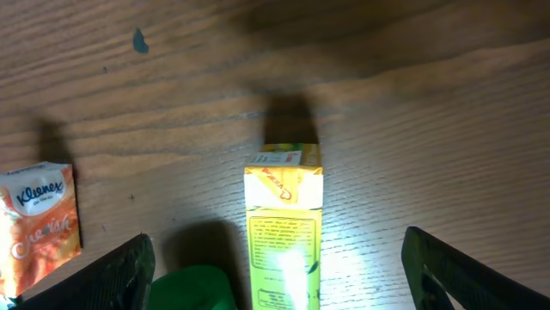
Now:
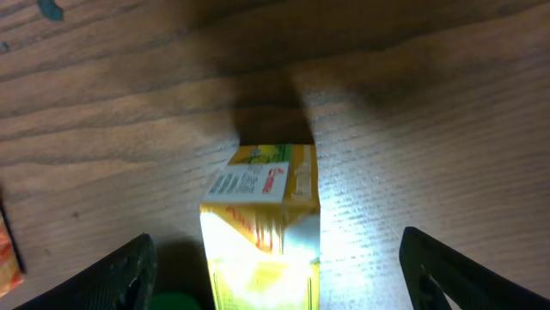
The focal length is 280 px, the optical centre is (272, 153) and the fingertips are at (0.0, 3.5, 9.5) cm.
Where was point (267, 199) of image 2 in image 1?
[289, 164]
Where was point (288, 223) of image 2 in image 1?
[301, 181]
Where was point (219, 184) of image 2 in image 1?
[255, 159]
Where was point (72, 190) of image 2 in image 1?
[133, 177]
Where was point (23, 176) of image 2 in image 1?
[97, 165]
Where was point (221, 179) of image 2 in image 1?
[256, 157]
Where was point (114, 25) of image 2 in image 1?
[182, 57]
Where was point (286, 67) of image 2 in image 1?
[300, 89]
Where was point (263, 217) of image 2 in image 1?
[286, 177]
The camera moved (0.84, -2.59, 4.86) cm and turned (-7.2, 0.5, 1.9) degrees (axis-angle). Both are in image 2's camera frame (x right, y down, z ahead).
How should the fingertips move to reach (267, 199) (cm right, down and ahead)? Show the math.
Match in image 1: (289, 164)
Lens distortion: small
With the camera's turn undone = (289, 164) rotated by (7.2, -0.5, -1.9) degrees = (286, 128)
Parallax in y = 128 − 199 = -71 px
Pixels from centre = 128 − 153 = -25 px
Depth = (focal length × move down − pixels from centre × move ahead) ÷ parallax = (280 × (-2.59) − (-25) × 4.86) ÷ (-71) = (-725.2 − (-121.5)) ÷ (-71) = -603.7 ÷ (-71) = 8.5 cm
Right of the camera = (x − centre x) × depth ÷ focal length = (267 − 272) × 8.5 ÷ 280 = -0.2 cm
Down from the camera = (y − centre y) × depth ÷ focal length = (199 − 153) × 8.5 ÷ 280 = 1.4 cm
Offset = (right, down, depth) − fingertips = (-0.2, 1.4, 8.5) − (0.0, 3.5, 9.5) = (-0.2, -2.1, -1.0) cm
Between the fingers? no
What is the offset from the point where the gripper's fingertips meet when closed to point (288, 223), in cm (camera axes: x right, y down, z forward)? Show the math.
Match in image 1: (301, 181)
Lens distortion: small
With the camera's turn undone = (301, 181) rotated by (7.2, -0.5, -1.9) degrees = (299, 145)
Parallax in y = 145 − 223 = -78 px
Pixels from centre = 145 − 153 = -8 px
Depth = (focal length × move down − pixels from centre × move ahead) ÷ parallax = (280 × (-2.59) − (-8) × 4.86) ÷ (-78) = (-725.2 − (-38.88)) ÷ (-78) = -686.32 ÷ (-78) = 8.8 cm
Right of the camera = (x − centre x) × depth ÷ focal length = (288 − 272) × 8.8 ÷ 280 = 0.5 cm
Down from the camera = (y − centre y) × depth ÷ focal length = (223 − 153) × 8.8 ÷ 280 = 2.2 cm
Offset = (right, down, depth) − fingertips = (0.5, 2.2, 8.8) − (0.0, 3.5, 9.5) = (0.5, -1.3, -0.7) cm
Between the fingers? maybe
